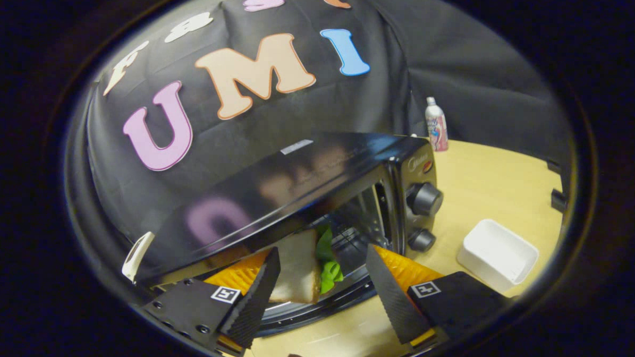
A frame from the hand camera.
the black toaster oven near [298, 181] to point [302, 84] dist (centimeters)	53.1
additional distance the small bottle near [437, 124] beyond point [281, 189] (centimeters)	26.2
point [434, 87] distance from point [286, 289] (centimeters)	105.5
the black toaster oven near [298, 181] depth estimate (centimeters)	13.8
